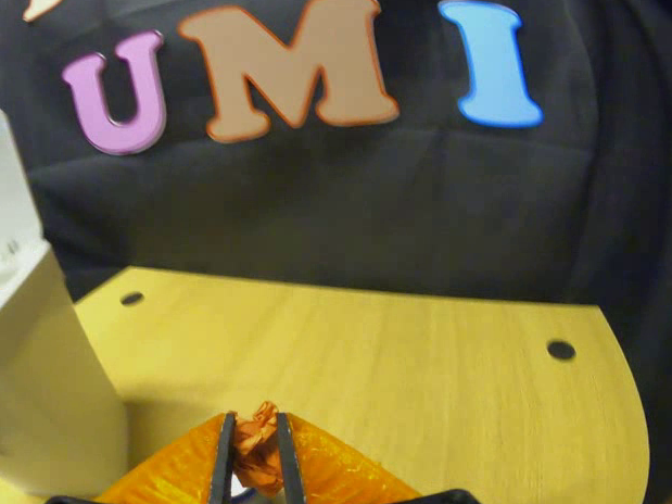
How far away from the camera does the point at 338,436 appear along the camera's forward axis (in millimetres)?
385

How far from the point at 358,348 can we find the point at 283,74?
57.3cm

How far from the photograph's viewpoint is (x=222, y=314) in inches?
25.02

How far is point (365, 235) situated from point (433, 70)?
0.42 meters

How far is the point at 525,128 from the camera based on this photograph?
2.077ft

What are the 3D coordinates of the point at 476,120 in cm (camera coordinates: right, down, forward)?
(29.2, -29.8, 63.4)

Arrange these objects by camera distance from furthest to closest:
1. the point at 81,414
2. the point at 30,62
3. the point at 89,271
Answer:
1. the point at 89,271
2. the point at 30,62
3. the point at 81,414

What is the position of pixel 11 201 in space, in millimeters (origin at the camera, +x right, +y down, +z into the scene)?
(-290, -68, 226)

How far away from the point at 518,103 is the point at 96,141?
91.0cm

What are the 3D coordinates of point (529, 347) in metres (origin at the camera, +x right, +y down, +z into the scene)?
(0.355, 0.170, 0.550)

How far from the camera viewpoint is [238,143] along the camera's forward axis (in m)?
0.67

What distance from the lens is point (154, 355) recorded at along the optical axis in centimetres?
50.8

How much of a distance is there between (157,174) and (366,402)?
25.78 inches

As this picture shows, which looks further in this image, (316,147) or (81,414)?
(316,147)

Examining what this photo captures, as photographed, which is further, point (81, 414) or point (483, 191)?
point (483, 191)

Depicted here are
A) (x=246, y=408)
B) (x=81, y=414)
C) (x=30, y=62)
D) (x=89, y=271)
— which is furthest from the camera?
(x=89, y=271)

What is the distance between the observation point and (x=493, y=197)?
2.286 ft

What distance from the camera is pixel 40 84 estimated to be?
535mm

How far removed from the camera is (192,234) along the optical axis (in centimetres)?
76.2

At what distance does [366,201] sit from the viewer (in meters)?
0.72

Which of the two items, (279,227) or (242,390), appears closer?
(242,390)

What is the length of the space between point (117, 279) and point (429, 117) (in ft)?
2.71

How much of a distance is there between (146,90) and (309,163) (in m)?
0.39
